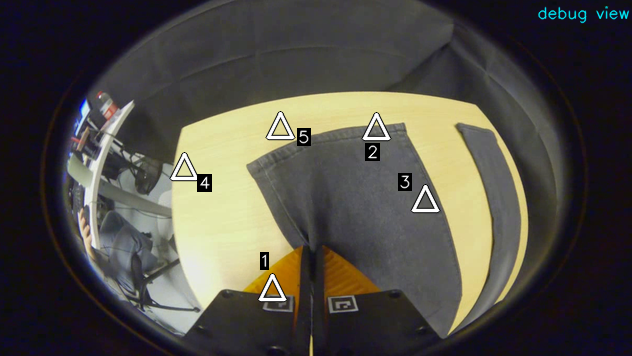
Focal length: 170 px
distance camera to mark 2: 24.9 centimeters
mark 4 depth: 22.4 centimeters
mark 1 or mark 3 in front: mark 1
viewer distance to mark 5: 25.3 centimeters
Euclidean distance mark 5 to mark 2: 15.5 centimeters
